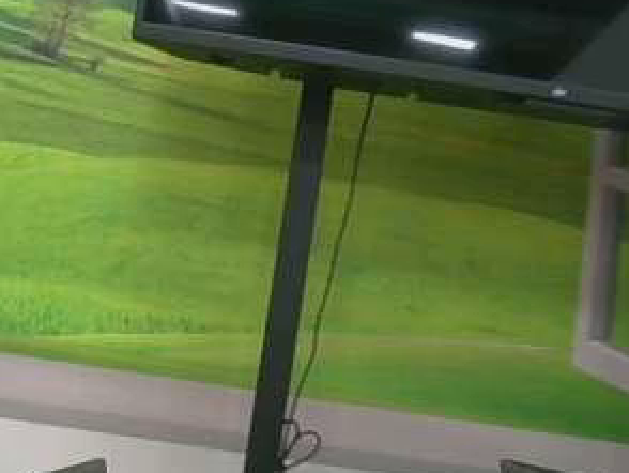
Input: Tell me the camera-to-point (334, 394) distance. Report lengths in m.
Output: About 1.123 m
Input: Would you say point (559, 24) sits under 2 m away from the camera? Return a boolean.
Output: True
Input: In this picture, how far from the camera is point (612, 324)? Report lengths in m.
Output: About 1.178 m
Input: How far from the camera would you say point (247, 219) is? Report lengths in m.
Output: About 1.148 m
